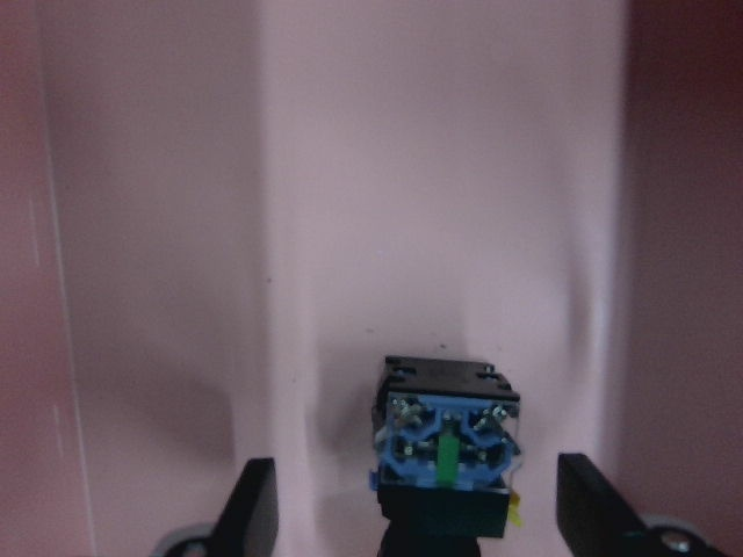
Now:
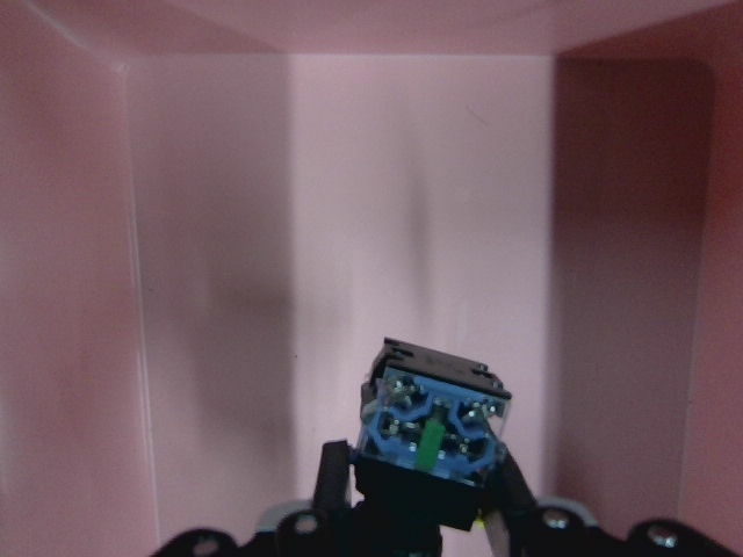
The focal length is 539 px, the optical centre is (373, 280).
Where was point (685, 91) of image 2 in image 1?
out of view
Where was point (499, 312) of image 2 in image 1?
[549, 220]
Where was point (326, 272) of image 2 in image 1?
[310, 161]
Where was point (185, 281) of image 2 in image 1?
[115, 174]
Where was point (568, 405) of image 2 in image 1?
[638, 348]
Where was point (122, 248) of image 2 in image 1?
[23, 124]
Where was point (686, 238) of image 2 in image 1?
out of view
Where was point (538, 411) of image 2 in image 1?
[597, 356]
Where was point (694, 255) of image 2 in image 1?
out of view
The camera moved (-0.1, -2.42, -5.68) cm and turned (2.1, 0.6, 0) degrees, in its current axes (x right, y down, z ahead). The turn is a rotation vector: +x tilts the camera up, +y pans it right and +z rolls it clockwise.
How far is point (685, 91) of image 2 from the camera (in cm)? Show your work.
Match in image 1: out of view, so can't triangulate
Estimated depth ~ 20.3 cm
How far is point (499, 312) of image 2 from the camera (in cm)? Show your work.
Match in image 1: (549, 220)
Lens distortion: small
With the camera's turn undone = (549, 220) rotated by (-2.1, -0.6, 0) degrees = (542, 240)
Shift in y = 240 - 312 = -72 px
Pixels from centre = 240 - 280 = -40 px
Depth = (focal length * move down - pixels from centre * move ahead) / shift = (539 * (-2.42) - (-40) * (-5.68)) / (-72) = (-1304.38 - 227.2) / (-72) = -1531.58 / (-72) = 21.3 cm
